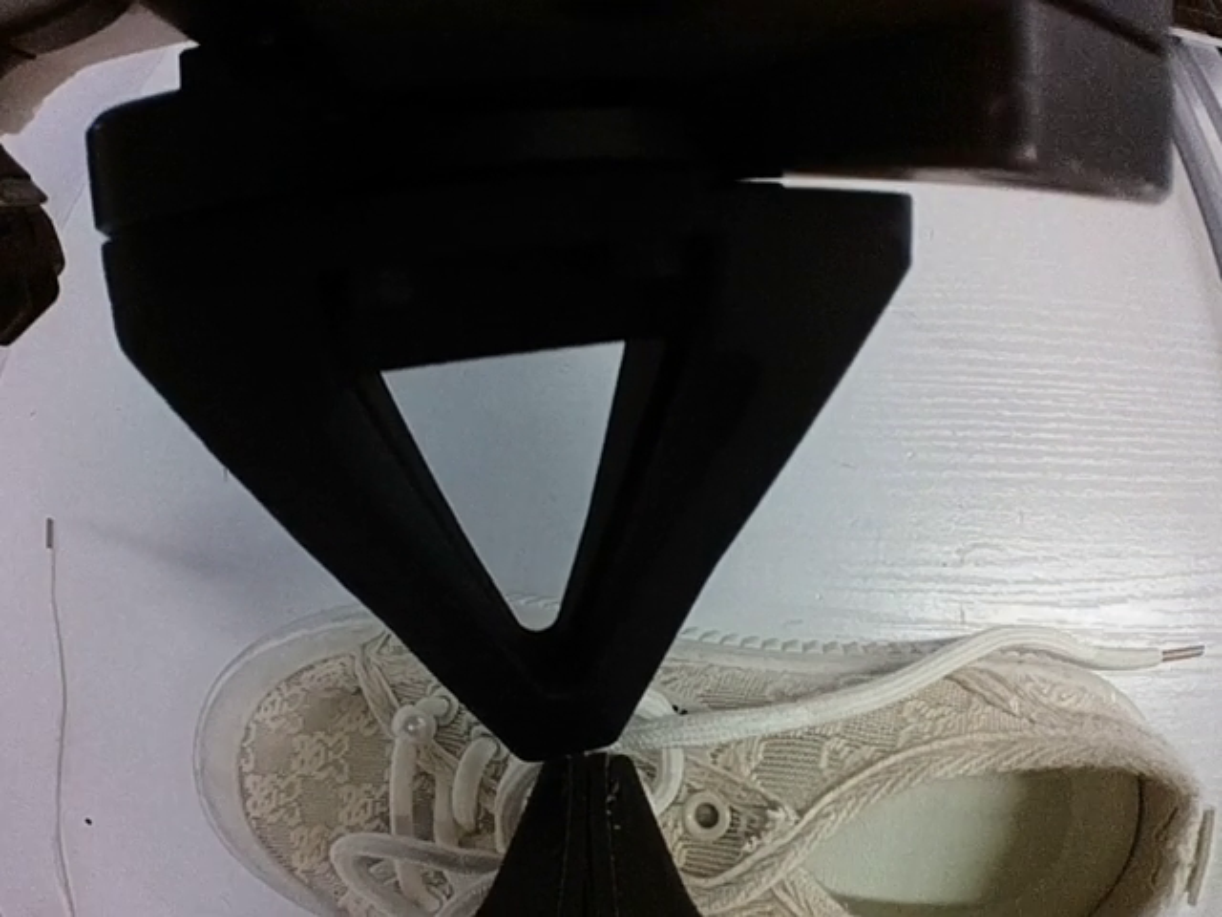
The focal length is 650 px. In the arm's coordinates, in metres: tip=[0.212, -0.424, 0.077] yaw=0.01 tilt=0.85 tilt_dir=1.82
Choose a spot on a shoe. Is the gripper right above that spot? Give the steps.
Shoe: at (829, 830)
Where the gripper would land: (672, 739)
Error right in the image ~ 0.037 m
Error up in the image ~ -0.011 m
Image right, in the arm's axes = (cos(yaw), sin(yaw)) = (cos(0.01), sin(0.01)) = (1.000, 0.010)
Image up, in the arm's axes = (-sin(yaw), cos(yaw)) = (-0.010, 1.000)
Move = error right * image right + error up * image up = 0.037 * (1.000, 0.010) + (-0.011) * (-0.010, 1.000) = (0.037, -0.011) m
Goal = tip + move = (0.212, -0.424) + (0.037, -0.011) = (0.249, -0.435) m
Length of the move = sqrt(0.037**2 + (-0.011)**2) = 0.039 m
Lined up (within 0.02 m)? 0.039 >= 0.02, so no
